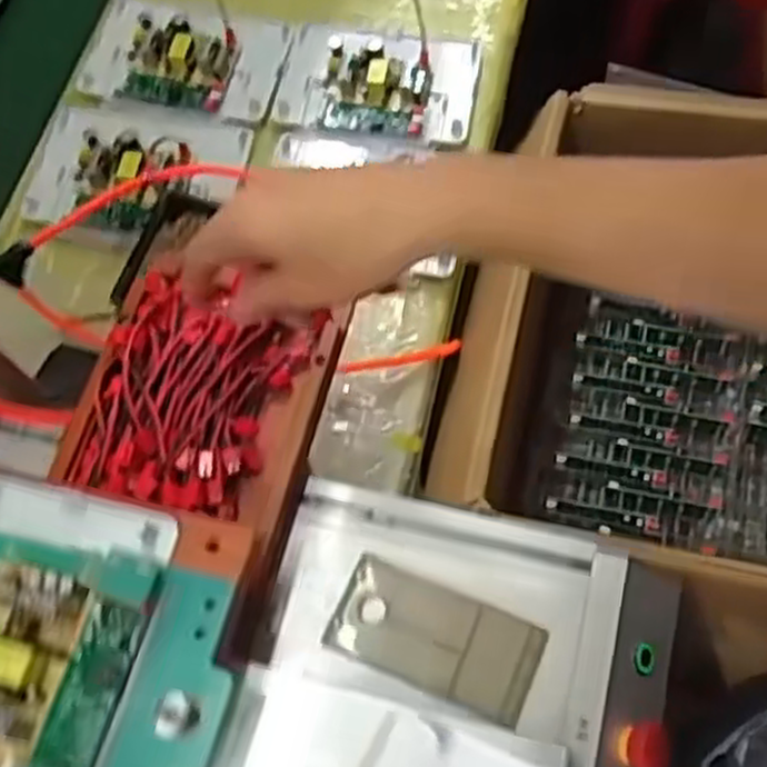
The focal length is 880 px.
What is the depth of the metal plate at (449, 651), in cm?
51.0
